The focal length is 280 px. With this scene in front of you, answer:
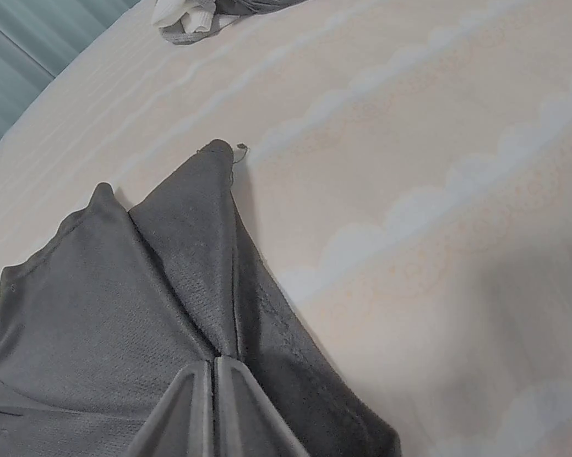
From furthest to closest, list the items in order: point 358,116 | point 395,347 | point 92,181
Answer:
point 92,181 > point 358,116 > point 395,347

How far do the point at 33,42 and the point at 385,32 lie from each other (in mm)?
1752

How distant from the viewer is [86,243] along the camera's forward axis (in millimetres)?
157

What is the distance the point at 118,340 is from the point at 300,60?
20.1 cm

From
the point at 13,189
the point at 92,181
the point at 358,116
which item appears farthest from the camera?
the point at 13,189

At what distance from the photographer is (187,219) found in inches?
5.22

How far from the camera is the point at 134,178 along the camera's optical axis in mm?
192

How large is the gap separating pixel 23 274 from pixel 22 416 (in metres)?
0.12

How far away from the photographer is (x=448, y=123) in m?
0.12

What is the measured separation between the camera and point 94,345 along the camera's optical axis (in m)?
0.12

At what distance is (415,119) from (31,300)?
0.889 feet

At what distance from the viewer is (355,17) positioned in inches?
7.15

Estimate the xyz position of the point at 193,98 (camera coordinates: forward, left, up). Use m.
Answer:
(0.213, 0.072, 0.108)

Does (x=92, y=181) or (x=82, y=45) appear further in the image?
(x=82, y=45)

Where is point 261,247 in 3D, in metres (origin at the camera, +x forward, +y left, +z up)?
(0.125, 0.011, -0.008)

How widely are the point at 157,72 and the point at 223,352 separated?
1.035ft

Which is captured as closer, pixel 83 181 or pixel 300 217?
pixel 300 217

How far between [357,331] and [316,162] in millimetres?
77

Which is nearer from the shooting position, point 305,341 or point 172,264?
point 305,341

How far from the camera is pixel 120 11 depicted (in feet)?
3.36

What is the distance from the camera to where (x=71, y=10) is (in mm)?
906

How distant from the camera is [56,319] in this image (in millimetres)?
136

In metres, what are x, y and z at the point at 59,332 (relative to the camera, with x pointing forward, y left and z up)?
(0.129, 0.130, -0.065)
